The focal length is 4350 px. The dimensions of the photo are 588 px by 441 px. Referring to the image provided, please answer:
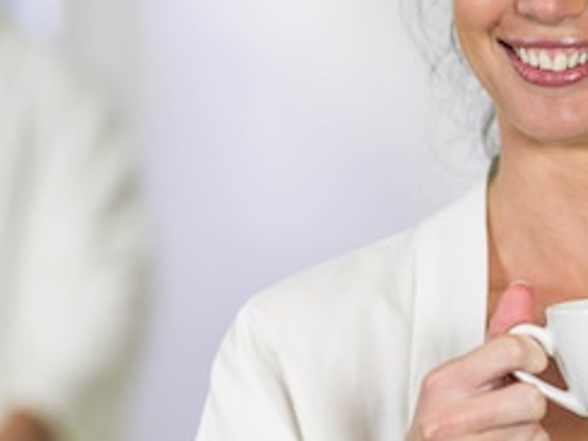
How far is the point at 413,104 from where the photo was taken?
4497mm

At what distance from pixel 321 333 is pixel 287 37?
3354 mm

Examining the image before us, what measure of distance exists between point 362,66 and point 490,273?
3.01 metres

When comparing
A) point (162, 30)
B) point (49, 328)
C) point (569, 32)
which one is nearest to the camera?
point (569, 32)

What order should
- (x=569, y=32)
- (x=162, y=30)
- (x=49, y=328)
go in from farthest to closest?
(x=162, y=30), (x=49, y=328), (x=569, y=32)

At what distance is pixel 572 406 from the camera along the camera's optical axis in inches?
57.9

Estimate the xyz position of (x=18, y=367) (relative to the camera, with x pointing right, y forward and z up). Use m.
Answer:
(-0.27, 4.24, -0.14)

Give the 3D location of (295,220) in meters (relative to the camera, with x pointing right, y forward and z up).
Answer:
(0.00, 4.98, 0.00)

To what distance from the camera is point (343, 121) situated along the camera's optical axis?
4778mm

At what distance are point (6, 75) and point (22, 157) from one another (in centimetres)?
9

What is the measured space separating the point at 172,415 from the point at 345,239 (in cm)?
34

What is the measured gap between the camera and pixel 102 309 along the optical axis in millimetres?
4277

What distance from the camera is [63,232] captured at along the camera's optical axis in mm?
4319

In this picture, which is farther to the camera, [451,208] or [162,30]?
[162,30]

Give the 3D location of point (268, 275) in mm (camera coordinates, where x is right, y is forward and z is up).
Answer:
(-30, 5153, -66)

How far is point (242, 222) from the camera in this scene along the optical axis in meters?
5.15

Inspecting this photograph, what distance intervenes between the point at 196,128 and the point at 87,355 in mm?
1158

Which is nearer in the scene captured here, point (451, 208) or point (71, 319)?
point (451, 208)

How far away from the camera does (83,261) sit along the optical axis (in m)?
4.30

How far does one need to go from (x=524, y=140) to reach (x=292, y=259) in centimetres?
332

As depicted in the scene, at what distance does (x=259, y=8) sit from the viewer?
5.16 meters

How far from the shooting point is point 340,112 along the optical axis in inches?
188
